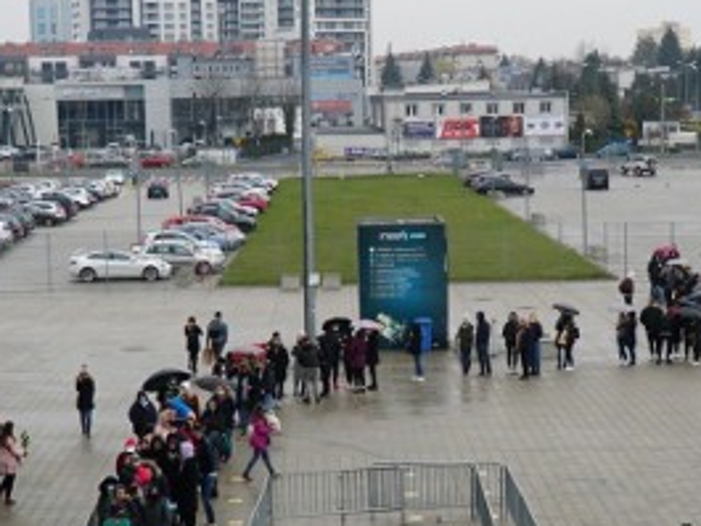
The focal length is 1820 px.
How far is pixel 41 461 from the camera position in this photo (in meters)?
24.5

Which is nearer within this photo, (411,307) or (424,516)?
(424,516)

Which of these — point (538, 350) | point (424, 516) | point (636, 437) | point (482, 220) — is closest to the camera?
point (424, 516)

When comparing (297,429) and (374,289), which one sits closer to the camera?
(297,429)

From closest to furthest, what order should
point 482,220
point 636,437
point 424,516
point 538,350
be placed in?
point 424,516 < point 636,437 < point 538,350 < point 482,220

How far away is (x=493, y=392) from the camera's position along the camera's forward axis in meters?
29.9

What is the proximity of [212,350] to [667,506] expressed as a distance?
1238 cm

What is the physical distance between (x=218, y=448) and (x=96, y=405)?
6.33 metres

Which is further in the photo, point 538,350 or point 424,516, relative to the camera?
point 538,350

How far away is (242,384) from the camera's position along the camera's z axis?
26441 mm

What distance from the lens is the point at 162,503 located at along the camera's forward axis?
18515mm

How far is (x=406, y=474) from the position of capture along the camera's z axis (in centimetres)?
2198

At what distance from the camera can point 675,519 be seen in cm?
2045

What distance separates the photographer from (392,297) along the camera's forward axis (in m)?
34.0

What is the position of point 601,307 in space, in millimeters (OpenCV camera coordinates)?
(5616, 1005, 40584)

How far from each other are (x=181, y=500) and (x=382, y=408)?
9.00 meters

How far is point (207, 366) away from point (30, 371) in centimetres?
317

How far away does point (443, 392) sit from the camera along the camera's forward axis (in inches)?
1183

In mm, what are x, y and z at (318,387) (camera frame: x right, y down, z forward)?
(-522, 2050, 30003)

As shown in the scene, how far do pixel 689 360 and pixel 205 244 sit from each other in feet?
71.3

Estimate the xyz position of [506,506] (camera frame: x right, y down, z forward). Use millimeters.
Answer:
(1741, 2714, 20217)

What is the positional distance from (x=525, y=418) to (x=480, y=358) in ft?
13.8

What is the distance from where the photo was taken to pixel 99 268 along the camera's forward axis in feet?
159
